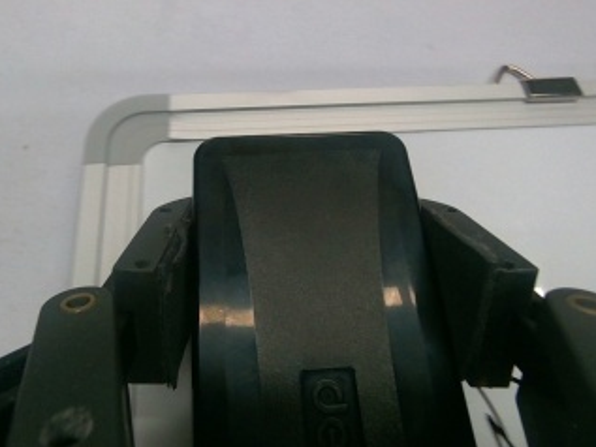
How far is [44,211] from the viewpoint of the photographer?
120 millimetres

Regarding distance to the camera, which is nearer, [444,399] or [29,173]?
[444,399]

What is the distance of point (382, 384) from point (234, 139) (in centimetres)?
5.9

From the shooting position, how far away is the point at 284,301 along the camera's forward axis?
3.11 inches

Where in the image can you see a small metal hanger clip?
(548,85)

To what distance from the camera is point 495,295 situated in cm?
7.3

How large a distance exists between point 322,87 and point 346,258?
90mm

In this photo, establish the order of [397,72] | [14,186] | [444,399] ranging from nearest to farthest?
[444,399], [14,186], [397,72]

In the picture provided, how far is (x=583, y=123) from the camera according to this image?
14.3cm

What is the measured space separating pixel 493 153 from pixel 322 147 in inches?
2.79

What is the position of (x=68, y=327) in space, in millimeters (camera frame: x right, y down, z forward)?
(-34, 16, 58)

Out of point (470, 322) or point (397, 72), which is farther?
point (397, 72)

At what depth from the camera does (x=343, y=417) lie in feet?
0.234

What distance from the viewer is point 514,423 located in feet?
0.312

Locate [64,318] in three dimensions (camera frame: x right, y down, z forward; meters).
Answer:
(-0.036, 0.015, 0.060)

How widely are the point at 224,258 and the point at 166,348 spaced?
0.068 feet

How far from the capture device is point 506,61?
0.552ft

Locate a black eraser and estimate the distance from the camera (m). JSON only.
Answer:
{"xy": [303, 280], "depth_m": 0.081}

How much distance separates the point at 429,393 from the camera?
75 millimetres
